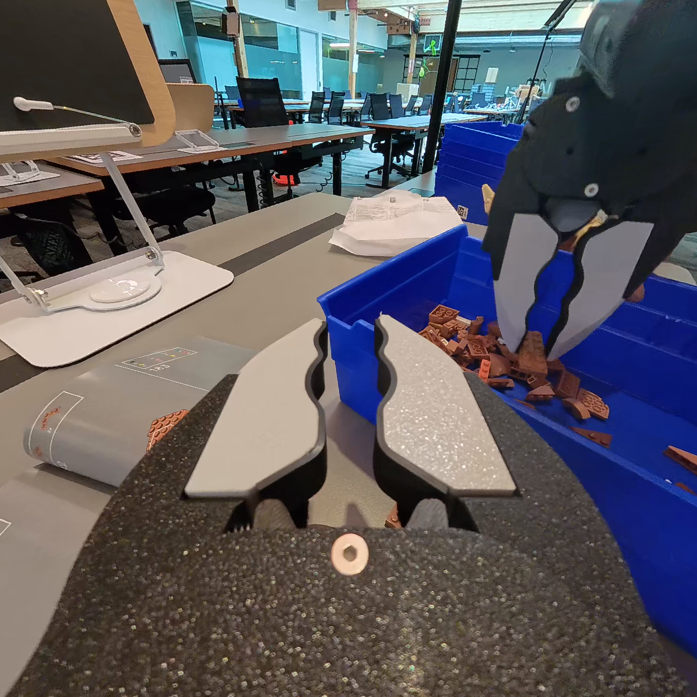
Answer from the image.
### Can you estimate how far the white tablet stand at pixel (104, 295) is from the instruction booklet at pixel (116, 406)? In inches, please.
About 9.2 in.

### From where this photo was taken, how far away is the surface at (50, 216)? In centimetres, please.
About 124.6 cm.

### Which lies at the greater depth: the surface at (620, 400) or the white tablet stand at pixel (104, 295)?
The white tablet stand at pixel (104, 295).

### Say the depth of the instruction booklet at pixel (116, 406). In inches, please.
About 7.8 in.

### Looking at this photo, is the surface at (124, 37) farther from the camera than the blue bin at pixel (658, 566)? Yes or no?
Yes.

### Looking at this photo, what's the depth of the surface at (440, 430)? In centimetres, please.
About 7.6 cm.

